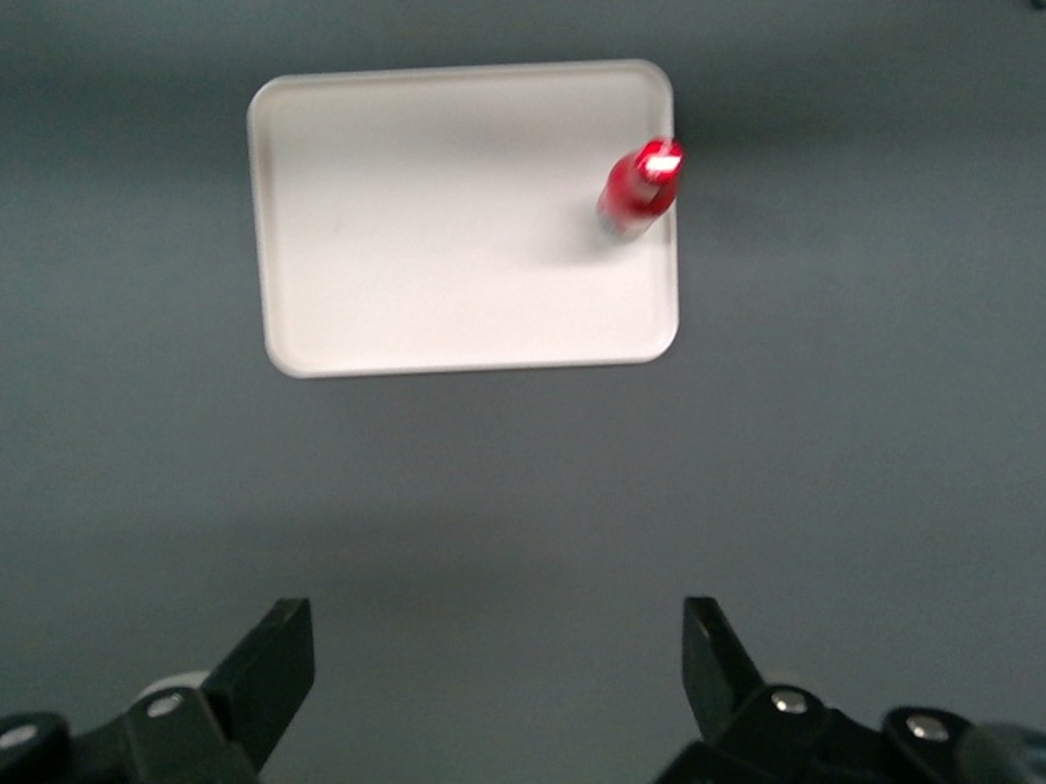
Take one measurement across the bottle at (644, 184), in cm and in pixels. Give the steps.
Physical size ≈ 5.2 cm
Endpoints: (621, 158), (666, 210)
Size in pixels = √((666 − 621)² + (210 − 158)²) = 69 px
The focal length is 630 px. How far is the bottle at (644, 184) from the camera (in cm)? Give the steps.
Distance from the camera = focal length × physical size / size in pixels = 630 × 5.2 / 69 = 47.5 cm
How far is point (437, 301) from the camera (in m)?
0.580
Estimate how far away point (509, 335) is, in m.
0.583
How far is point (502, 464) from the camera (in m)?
0.593
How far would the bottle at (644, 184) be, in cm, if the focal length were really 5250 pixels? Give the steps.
Distance from the camera = focal length × physical size / size in pixels = 5250 × 5.2 / 69 = 395.7 cm
